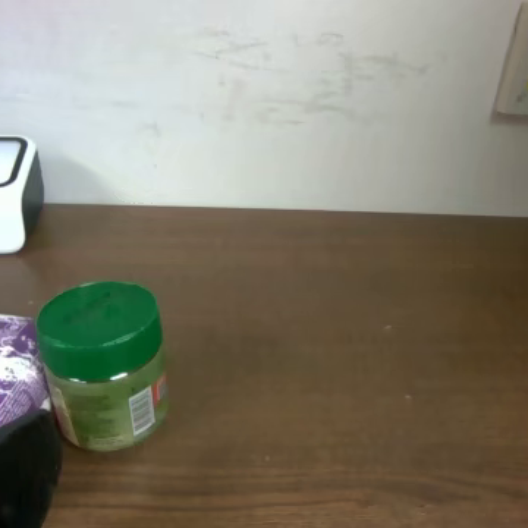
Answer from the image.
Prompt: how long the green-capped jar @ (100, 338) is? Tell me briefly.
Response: 10.0 cm.

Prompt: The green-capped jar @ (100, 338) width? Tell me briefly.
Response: roughly 6.3 cm

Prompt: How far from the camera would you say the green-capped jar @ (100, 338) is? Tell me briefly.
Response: It's 25.4 cm away.

